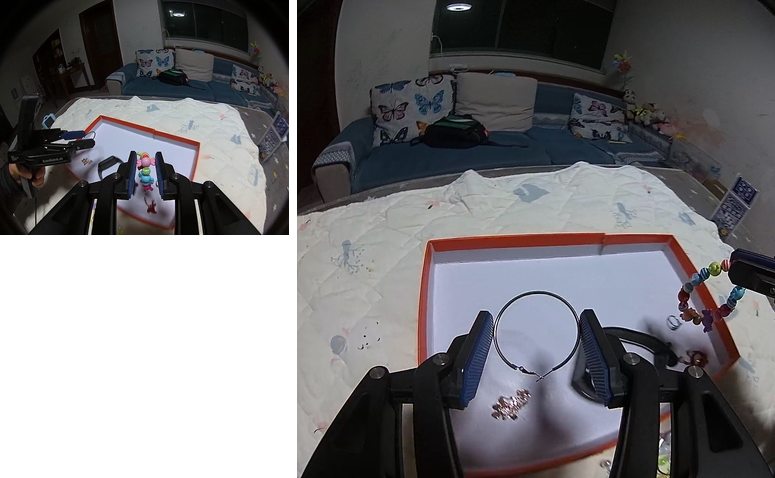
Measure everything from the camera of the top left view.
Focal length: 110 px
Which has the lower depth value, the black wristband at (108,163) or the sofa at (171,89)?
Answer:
The black wristband is in front.
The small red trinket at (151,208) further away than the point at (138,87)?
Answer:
no
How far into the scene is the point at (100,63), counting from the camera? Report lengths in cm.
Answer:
Depth: 202.7 centimetres.
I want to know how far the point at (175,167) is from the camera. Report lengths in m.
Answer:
Looks like 0.221 metres.
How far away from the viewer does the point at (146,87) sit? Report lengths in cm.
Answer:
The point at (146,87) sits about 130.6 centimetres away.
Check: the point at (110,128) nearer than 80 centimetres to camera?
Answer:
yes
